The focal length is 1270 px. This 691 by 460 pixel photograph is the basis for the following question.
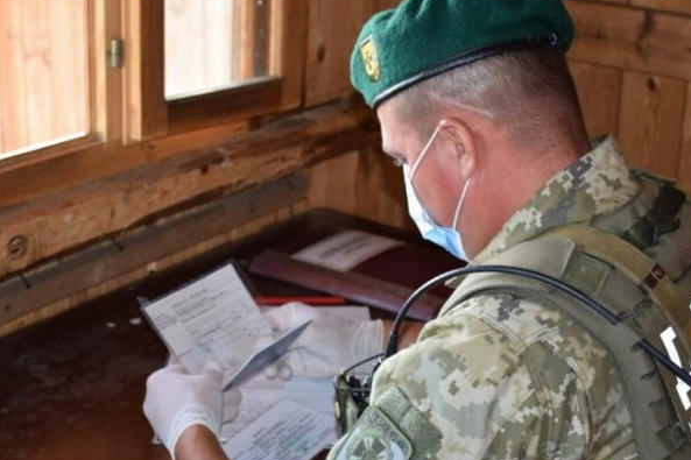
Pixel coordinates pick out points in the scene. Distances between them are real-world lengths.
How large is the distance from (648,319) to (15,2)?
3.61 feet

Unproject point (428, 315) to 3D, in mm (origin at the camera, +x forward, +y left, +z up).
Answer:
(2012, -131, -135)

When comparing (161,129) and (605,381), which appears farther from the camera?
(161,129)

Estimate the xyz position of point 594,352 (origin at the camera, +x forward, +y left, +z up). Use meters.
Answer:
(1.17, -0.23, -0.11)

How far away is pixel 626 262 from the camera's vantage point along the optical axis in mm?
1228

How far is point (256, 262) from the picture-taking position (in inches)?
87.3

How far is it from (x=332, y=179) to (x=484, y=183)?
1.36m

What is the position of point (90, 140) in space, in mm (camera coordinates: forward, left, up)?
(2029, 408, 143)

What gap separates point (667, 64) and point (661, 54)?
3 centimetres

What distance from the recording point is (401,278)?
2.21 metres

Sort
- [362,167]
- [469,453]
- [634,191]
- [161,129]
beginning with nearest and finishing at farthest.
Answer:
[469,453] → [634,191] → [161,129] → [362,167]

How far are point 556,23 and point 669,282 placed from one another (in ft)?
0.99

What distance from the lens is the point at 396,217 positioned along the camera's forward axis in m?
2.80

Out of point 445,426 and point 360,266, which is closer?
point 445,426

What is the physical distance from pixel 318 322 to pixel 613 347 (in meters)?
0.74

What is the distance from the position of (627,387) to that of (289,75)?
1.33 meters

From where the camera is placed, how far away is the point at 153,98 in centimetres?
205

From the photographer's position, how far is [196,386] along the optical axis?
160 centimetres

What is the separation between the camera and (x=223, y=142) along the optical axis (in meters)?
2.27

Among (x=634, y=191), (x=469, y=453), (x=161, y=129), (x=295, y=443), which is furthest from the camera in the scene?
(x=161, y=129)

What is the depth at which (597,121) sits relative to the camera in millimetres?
2772

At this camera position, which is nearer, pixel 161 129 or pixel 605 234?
pixel 605 234

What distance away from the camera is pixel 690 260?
130 centimetres
